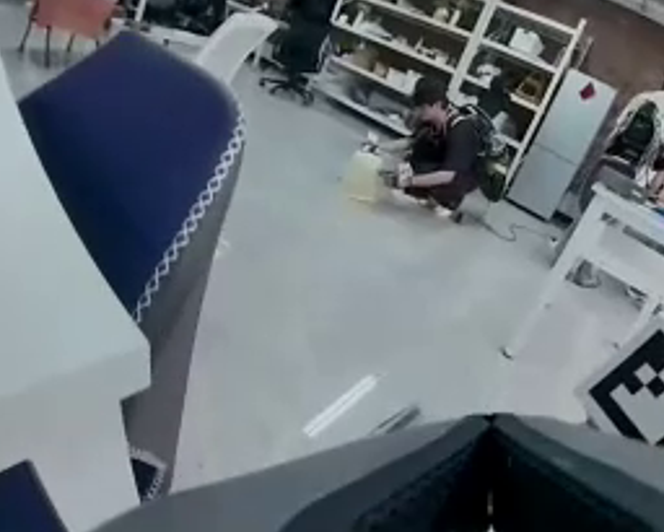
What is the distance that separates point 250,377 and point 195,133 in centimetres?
93.5

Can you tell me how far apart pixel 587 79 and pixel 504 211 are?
158.1 centimetres

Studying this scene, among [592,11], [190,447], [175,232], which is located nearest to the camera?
[175,232]

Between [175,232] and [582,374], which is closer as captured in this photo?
[175,232]

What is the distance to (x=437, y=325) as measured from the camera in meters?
1.559

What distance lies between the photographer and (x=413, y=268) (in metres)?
1.929

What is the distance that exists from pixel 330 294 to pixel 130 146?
127.1 centimetres

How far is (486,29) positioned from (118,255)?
4.253 m

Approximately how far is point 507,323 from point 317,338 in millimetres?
929

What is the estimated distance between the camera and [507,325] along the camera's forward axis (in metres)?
1.681

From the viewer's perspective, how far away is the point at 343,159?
311.0 centimetres

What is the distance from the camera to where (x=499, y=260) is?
7.624 ft

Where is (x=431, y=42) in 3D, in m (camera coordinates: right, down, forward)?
(0.949, -2.429, 3.755)

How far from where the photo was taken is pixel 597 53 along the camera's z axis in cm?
297.6

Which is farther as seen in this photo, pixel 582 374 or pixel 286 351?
pixel 582 374

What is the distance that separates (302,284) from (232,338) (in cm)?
41.1

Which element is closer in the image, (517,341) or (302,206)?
(517,341)

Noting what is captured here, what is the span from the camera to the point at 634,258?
4.156 ft

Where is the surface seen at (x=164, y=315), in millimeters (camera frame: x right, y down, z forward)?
(-105, 31, 255)

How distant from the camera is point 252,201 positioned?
2041mm

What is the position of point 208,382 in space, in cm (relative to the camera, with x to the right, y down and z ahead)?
(-33.2, 30.5, 107.6)

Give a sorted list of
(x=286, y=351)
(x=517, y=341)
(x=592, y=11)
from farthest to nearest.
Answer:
1. (x=592, y=11)
2. (x=517, y=341)
3. (x=286, y=351)

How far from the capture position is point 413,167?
8.210 feet
